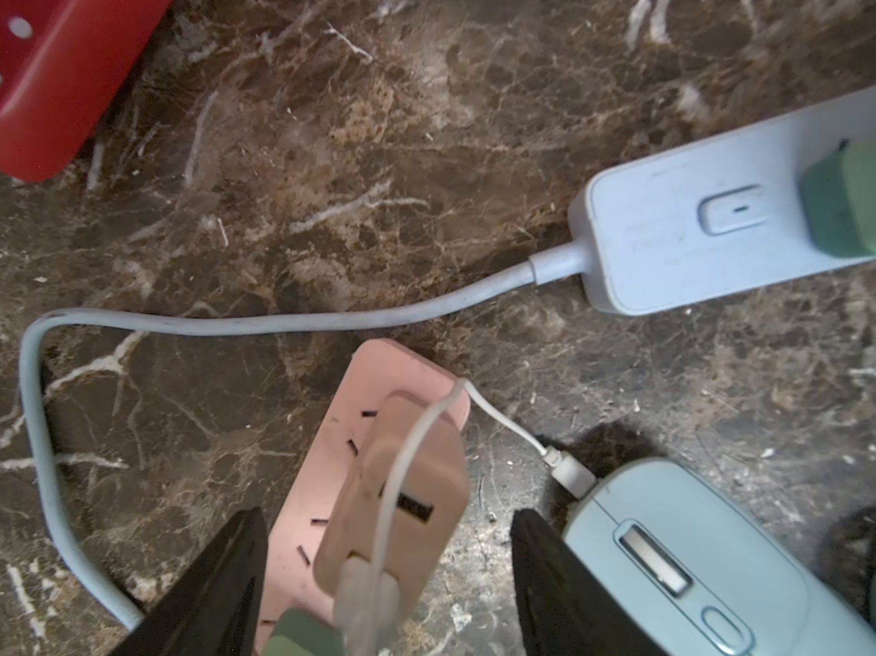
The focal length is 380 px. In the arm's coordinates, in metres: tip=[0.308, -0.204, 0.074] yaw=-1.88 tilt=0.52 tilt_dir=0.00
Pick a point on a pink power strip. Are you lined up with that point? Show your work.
Pink power strip: pixel (386, 369)
Where the gripper would land: (384, 531)
Offset right in the picture ≈ -0.006 m
Offset up in the picture ≈ 0.034 m
Picture right, in the arm's axes = (cos(yaw), sin(yaw)) = (cos(-1.88), sin(-1.88)) = (-0.304, -0.953)
Picture up, in the arm's axes = (-sin(yaw), cos(yaw)) = (0.953, -0.304)
Move = offset right × picture right + offset up × picture up = -0.006 × (-0.304, -0.953) + 0.034 × (0.953, -0.304) = (0.034, -0.005) m
Target = tip + move = (0.308, -0.204) + (0.034, -0.005) = (0.342, -0.209) m
Distance to move = √(0.034² + (-0.005)²) = 0.034 m
Lined up (within 0.02 m)? 0.034 ≥ 0.02, so no
